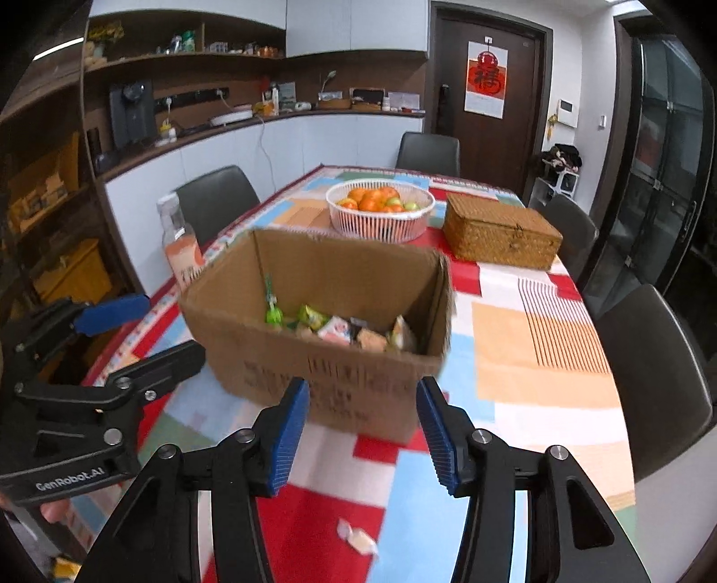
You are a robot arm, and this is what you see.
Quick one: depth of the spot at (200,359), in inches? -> 4.6 inches
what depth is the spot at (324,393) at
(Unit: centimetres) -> 22.3 centimetres
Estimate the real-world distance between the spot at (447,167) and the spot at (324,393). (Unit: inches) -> 64.0 inches
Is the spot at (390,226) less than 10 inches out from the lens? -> no
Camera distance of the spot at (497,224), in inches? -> 18.9 inches
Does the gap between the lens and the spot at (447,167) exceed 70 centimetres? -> yes
